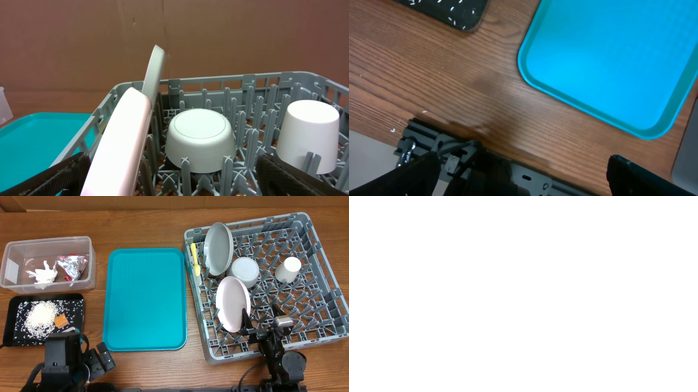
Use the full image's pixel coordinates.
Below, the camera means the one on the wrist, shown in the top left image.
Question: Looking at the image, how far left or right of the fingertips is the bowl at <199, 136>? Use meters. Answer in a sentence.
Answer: The left/right displacement of the bowl at <199, 136> relative to the tool tip is 0.037 m right.

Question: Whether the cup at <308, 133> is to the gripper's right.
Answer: Yes

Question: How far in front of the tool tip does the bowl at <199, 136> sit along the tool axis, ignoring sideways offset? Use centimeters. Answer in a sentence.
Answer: Along the gripper's pointing direction, the bowl at <199, 136> lies ahead of the fingertips by 13.5 cm.

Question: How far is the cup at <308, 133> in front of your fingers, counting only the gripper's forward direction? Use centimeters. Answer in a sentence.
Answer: In the gripper's forward direction, the gap from the tips to the cup at <308, 133> measures 11.8 cm.

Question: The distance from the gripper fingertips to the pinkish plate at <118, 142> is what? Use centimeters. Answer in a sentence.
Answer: The Euclidean distance from the gripper fingertips to the pinkish plate at <118, 142> is 3.6 cm.

